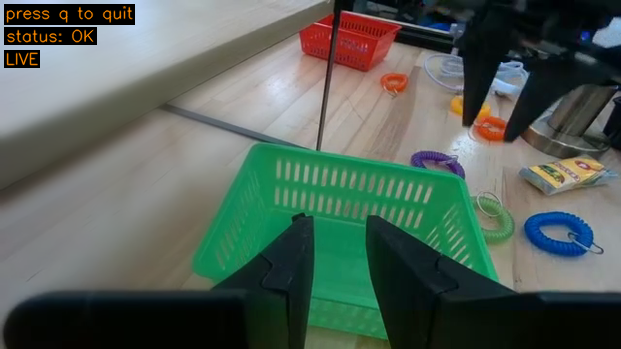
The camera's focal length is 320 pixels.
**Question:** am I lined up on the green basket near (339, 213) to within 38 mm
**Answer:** no

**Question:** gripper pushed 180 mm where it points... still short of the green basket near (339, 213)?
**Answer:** no

